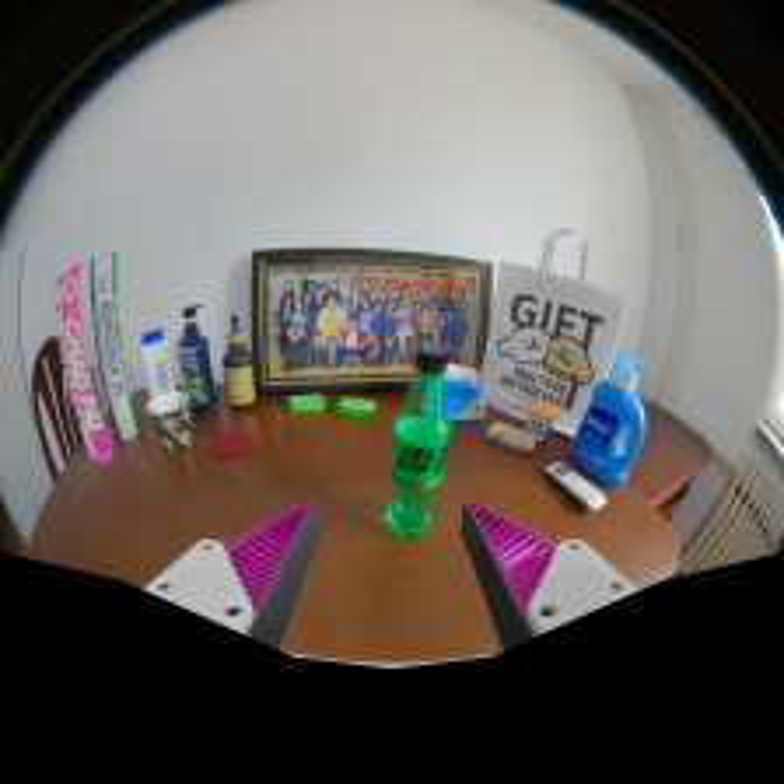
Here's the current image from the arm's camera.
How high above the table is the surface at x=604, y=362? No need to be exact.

It's 19 centimetres up.

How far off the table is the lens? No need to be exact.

It's 33 centimetres up.

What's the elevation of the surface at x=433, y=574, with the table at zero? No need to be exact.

Its height is 0 centimetres.

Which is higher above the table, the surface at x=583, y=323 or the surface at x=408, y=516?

The surface at x=583, y=323 is higher.

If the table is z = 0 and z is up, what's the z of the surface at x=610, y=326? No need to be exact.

Its height is 27 centimetres.

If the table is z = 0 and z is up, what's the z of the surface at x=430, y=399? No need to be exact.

It's 20 centimetres up.

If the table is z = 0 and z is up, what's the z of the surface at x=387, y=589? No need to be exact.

It's 0 centimetres up.

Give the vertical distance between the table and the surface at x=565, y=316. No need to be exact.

Its height is 26 centimetres.

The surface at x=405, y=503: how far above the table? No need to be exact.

Its height is 6 centimetres.

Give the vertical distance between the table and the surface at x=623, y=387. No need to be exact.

It's 18 centimetres up.

